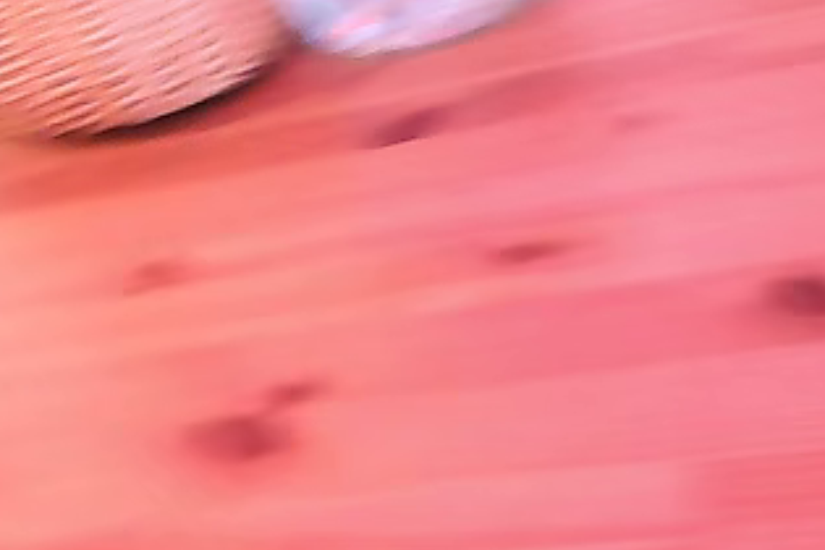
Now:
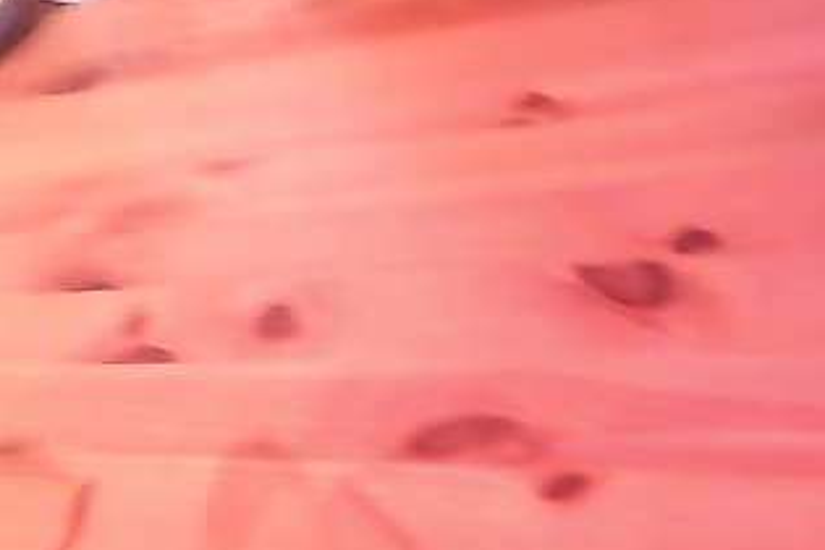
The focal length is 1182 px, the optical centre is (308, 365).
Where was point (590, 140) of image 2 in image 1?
[205, 303]
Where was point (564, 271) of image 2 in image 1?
[180, 427]
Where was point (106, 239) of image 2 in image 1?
out of view
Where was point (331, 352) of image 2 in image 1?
out of view
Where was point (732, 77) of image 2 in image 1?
[324, 243]
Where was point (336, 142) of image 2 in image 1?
out of view
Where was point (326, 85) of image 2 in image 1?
out of view
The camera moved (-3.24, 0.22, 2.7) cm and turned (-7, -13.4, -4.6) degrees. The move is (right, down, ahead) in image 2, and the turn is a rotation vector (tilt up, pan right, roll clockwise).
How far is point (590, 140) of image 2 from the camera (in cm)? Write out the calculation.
Same point in image 1: (205, 303)
Lens distortion: small
Corrected for the turn = (205, 303) rotated by (7, 13.4, 4.6) degrees = (495, 158)
Parallax in x = 495 - 590 = -95 px
Pixels from centre = 495 - 308 = 187 px
Depth = (focal length · move right - pixels from centre · move ahead) / parallax = (1182 · (-3.24) - 187 · 2.7) / (-95) = (-3829.68 - 504.9) / (-95) = -4334.58 / (-95) = 45.6 cm
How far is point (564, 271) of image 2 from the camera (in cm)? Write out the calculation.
Same point in image 1: (180, 427)
Lens distortion: small
Corrected for the turn = (180, 427) rotated by (7, 13.4, 4.6) degrees = (459, 283)
Parallax in x = 459 - 564 = -105 px
Pixels from centre = 459 - 308 = 151 px
Depth = (focal length · move right - pixels from centre · move ahead) / parallax = (1182 · (-3.24) - 151 · 2.7) / (-105) = (-3829.68 - 407.7) / (-105) = -4237.38 / (-105) = 40.4 cm
